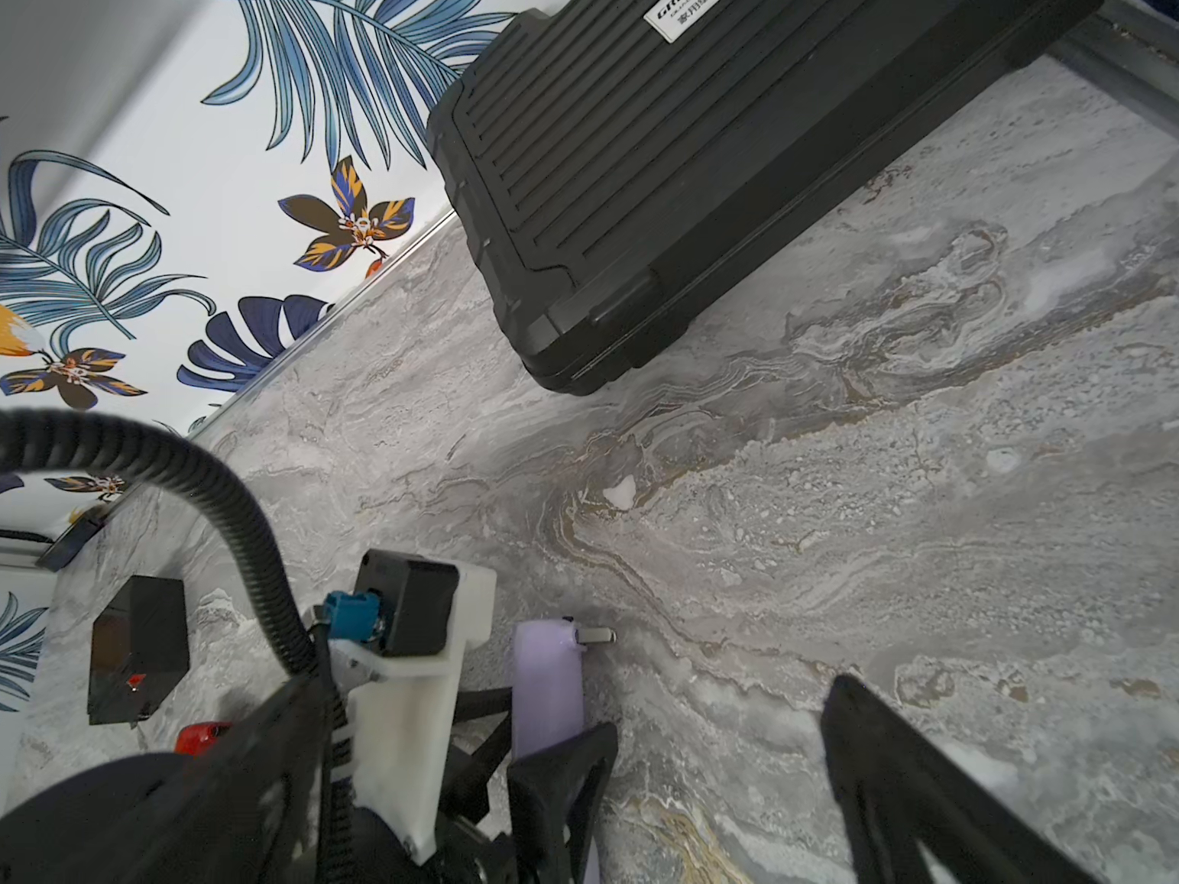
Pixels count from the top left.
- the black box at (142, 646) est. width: 0.091 m
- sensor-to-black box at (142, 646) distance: 0.460 m
